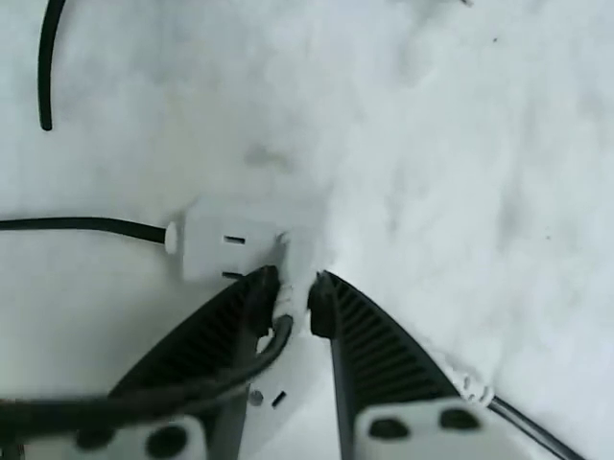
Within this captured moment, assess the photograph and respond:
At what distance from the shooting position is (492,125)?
0.426 ft

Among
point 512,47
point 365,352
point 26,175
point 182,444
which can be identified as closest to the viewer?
point 182,444

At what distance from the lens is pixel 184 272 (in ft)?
0.498

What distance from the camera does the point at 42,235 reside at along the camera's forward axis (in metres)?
0.157

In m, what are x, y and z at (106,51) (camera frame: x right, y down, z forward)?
(-0.065, -0.058, 0.146)

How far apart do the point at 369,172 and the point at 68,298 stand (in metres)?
0.117

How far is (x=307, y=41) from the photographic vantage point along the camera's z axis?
0.138 metres

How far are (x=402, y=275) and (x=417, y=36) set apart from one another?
0.244 feet

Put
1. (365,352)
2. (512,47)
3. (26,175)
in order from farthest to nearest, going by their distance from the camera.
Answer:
(26,175), (512,47), (365,352)

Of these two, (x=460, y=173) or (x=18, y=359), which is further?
(x=18, y=359)

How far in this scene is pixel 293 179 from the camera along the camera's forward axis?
14.3cm

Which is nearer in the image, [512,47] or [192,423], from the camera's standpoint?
[192,423]

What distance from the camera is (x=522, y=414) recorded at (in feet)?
0.473

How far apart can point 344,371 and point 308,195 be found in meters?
0.065

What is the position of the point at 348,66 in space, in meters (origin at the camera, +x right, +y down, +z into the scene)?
(0.015, -0.049, 0.137)

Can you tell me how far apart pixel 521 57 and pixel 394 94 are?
1.43 inches

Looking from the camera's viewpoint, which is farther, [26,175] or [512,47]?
[26,175]

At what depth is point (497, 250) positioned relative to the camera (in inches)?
5.36

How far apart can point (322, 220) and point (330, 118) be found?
3.3 cm

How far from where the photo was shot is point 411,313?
14.5 centimetres

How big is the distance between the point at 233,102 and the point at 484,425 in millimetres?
114

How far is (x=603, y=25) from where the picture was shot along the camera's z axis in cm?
12.1

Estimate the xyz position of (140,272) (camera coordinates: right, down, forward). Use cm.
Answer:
(-5.7, 1.7, 15.3)
